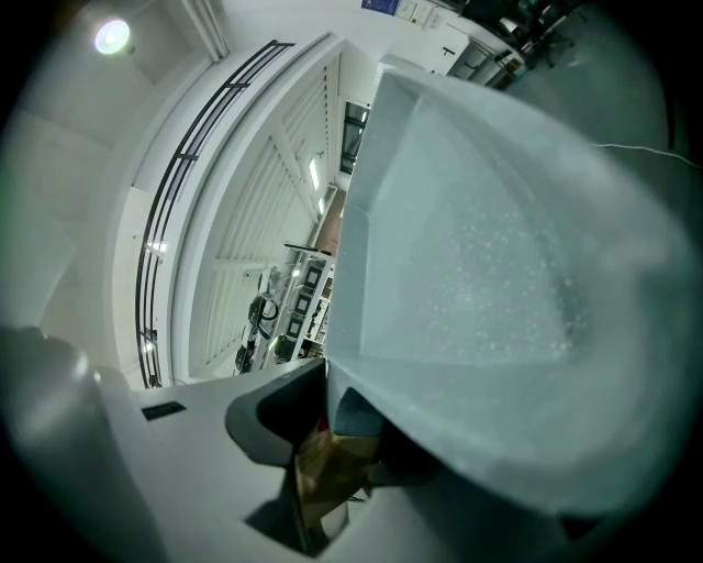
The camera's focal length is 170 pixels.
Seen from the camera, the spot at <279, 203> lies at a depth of 3.24 meters.
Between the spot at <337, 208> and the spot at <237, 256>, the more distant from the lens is the spot at <337, 208>.
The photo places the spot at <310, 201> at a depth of 4.54 meters.
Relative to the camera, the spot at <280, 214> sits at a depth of 3.55 meters.
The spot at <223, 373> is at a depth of 2.55 meters.
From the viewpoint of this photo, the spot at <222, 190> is 1.31 meters away.
